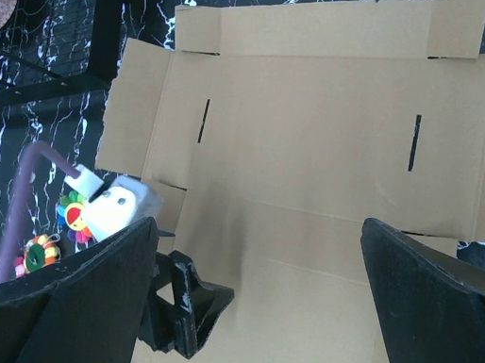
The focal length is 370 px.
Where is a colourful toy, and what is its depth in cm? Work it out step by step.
Position in the image: (71, 207)
Edges: (68, 194), (77, 242)
Size in pixels = √((77 − 68)² + (242 − 194)²) = 49 px
Actual size ≈ 6.9 cm
Depth = focal length × actual size / size in pixels = 370 × 6.9 / 49 = 52.1 cm
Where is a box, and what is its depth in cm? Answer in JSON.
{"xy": [303, 121], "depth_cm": 42.2}
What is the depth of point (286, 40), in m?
0.450
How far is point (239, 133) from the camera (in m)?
0.451
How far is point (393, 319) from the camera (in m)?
0.114
